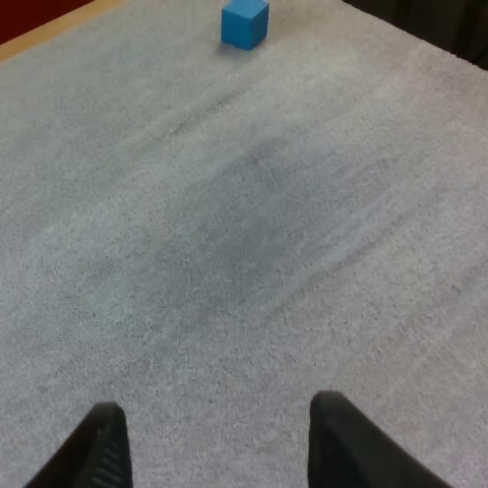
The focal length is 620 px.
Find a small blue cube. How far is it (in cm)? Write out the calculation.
Pixel: (244, 22)
Edges: (221, 24), (267, 24)
Apparent span = 267 - 221 = 46 px
Physical span ≈ 5.3 cm
Distance from the camera = focal length * physical span / apparent span = 620 * 5.3 / 46 = 71.4 cm
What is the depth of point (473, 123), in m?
0.621
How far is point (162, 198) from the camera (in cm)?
57.2
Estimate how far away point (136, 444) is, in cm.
43.0
